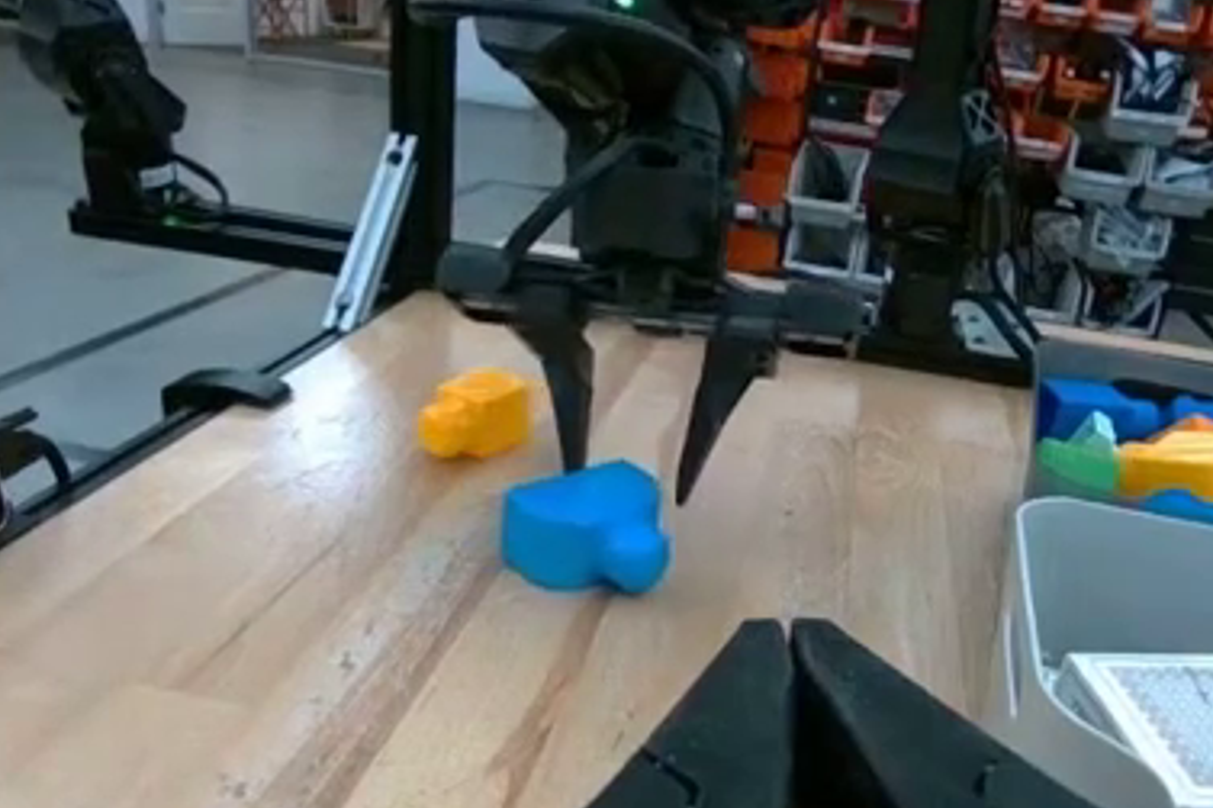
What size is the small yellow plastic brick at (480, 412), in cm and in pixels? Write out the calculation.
True size ≈ 5.4 cm
Edge pixels: (423, 412), (529, 412)
Size in pixels = 529 - 423 = 106 px
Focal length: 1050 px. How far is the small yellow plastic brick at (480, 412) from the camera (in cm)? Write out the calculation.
Depth = focal length · true size / size in pixels = 1050 · 5.4 / 106 = 53.5 cm
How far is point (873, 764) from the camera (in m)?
0.072
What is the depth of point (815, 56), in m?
2.511
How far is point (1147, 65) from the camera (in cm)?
211.1
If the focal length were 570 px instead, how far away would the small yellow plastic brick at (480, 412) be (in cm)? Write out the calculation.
Depth = focal length · true size / size in pixels = 570 · 5.4 / 106 = 29.0 cm
